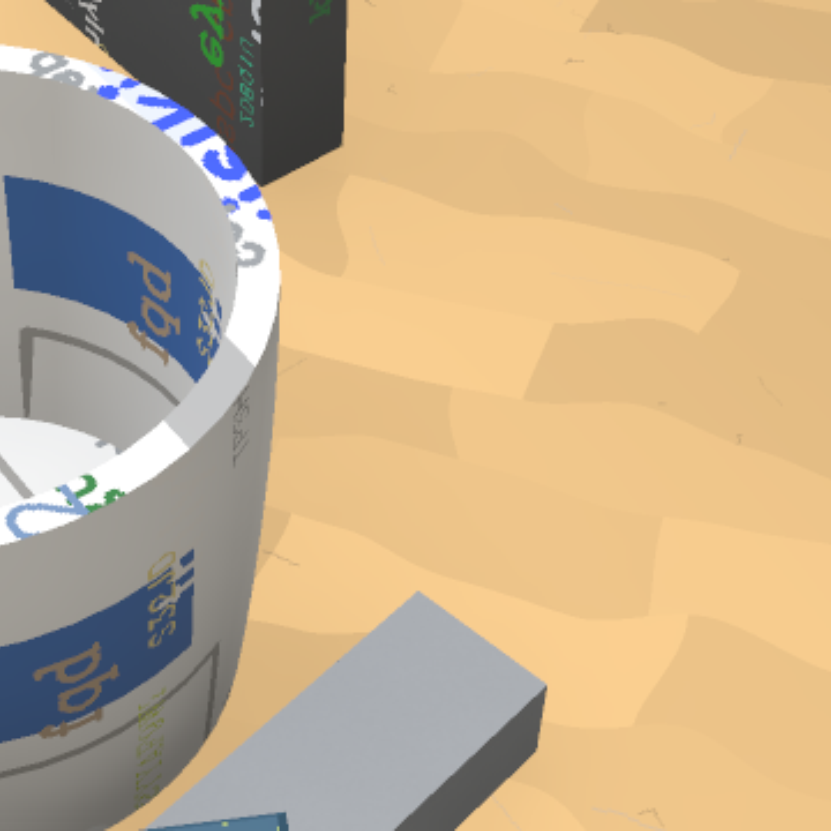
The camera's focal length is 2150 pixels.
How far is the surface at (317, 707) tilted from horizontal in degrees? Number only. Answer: 0
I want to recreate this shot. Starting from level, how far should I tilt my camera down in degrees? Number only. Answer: 48
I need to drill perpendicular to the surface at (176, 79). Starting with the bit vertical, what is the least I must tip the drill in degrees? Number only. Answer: 90
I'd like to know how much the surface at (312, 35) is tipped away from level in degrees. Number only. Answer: 90
